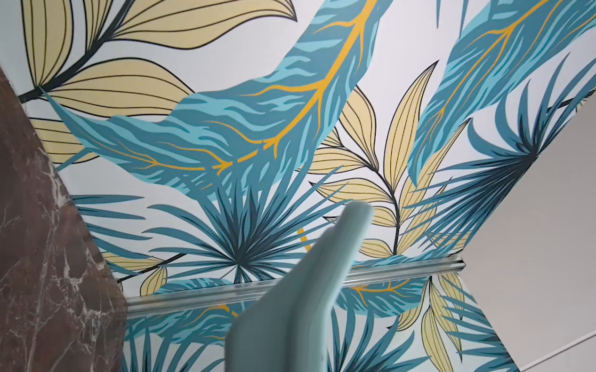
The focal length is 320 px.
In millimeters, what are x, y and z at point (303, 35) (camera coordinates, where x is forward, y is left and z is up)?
(440, -5, 187)

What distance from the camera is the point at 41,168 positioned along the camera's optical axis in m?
0.381

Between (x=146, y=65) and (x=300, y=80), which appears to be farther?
(x=300, y=80)

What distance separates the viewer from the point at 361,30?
0.457 metres

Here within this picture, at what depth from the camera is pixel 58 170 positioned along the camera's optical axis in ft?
1.511

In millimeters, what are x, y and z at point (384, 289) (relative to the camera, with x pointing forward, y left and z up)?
(910, -243, -278)

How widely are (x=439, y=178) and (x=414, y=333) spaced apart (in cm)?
38.8

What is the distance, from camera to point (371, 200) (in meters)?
0.725

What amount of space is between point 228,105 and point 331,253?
42.3cm

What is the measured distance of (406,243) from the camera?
896 millimetres

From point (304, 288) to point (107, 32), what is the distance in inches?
16.19

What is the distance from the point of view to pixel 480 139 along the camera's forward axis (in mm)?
677

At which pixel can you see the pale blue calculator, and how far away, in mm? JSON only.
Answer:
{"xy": [296, 344], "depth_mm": 76}

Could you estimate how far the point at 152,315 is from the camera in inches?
29.72

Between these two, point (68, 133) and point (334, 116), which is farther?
point (334, 116)

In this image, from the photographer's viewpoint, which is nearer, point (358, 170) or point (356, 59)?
point (356, 59)

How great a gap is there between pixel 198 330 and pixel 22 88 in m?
0.599

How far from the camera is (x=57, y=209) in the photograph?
1.348ft
